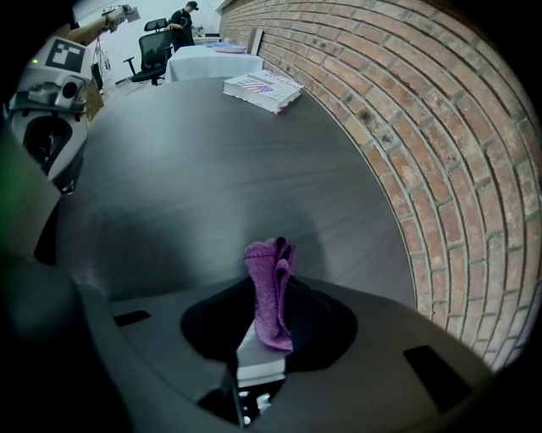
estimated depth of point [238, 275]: 14.7 cm
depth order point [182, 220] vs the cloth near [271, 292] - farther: Point [182, 220]
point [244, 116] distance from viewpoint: 24.7 cm
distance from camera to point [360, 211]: 24.3 cm
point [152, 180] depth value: 15.2 cm
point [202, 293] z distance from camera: 6.2 cm
